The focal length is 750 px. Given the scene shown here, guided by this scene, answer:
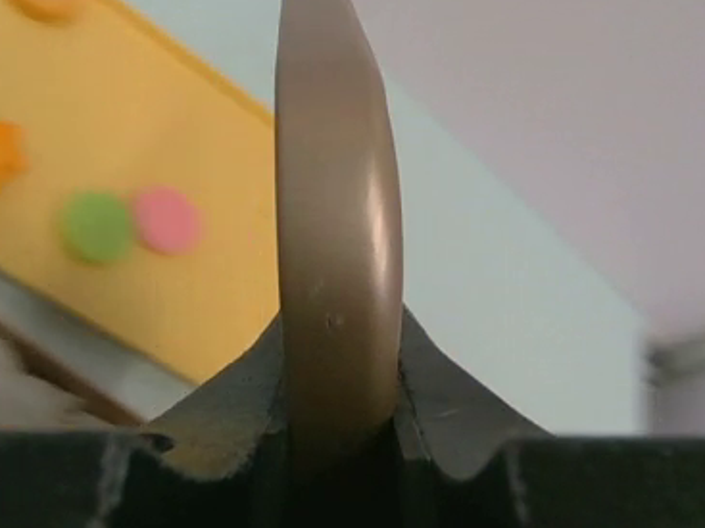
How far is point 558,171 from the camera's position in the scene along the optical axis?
2.337ft

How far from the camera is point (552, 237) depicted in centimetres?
76.0

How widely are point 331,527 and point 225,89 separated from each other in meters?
0.480

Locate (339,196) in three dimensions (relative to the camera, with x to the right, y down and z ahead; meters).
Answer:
(-0.001, -0.007, 0.075)

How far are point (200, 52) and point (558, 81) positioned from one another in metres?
0.306

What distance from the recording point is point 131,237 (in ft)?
1.444

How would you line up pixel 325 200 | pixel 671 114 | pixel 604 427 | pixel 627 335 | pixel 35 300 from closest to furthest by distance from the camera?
pixel 325 200, pixel 35 300, pixel 671 114, pixel 604 427, pixel 627 335

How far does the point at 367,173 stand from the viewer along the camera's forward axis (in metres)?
0.076

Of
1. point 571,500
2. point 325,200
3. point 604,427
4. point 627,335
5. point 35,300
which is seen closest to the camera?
point 571,500

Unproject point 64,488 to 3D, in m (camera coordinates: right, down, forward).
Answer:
(-0.013, 0.010, 0.034)

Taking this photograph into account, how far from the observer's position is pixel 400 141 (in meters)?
0.657

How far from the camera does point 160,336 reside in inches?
17.02

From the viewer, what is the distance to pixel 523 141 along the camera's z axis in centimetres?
69.9

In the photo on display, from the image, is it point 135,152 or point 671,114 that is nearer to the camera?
point 135,152

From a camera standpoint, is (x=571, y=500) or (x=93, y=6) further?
(x=93, y=6)

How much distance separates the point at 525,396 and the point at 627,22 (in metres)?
0.315

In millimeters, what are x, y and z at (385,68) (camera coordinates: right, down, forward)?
(30, -180, 681)

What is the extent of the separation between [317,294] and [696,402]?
2.691 feet

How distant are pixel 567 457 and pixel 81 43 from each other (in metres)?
0.502

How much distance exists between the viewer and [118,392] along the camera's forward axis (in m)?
0.407

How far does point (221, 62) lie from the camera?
55.4 cm

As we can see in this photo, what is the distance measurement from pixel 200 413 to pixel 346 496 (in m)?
0.019

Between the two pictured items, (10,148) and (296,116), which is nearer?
(296,116)
